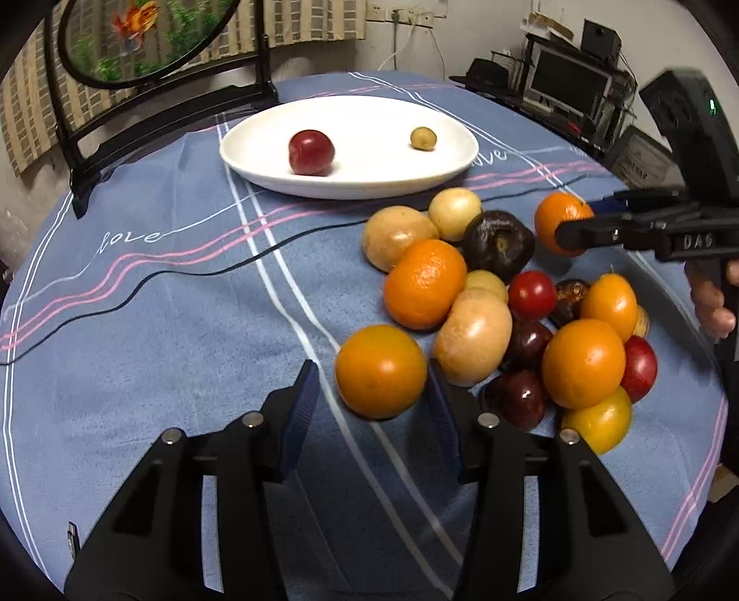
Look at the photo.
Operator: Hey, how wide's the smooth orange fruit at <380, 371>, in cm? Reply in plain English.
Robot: A grasp on the smooth orange fruit at <380, 371> requires a jaw opening of about 3.7 centimetres.
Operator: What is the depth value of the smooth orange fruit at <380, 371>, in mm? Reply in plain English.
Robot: The camera is separated from the smooth orange fruit at <380, 371> by 100 millimetres.
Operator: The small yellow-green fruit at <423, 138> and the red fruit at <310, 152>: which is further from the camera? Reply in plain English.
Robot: Checking the small yellow-green fruit at <423, 138> against the red fruit at <310, 152>, the farther from the camera turns out to be the small yellow-green fruit.
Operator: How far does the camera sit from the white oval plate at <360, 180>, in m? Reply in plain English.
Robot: Along the camera's viewing axis, the white oval plate at <360, 180> is 0.170 metres out.
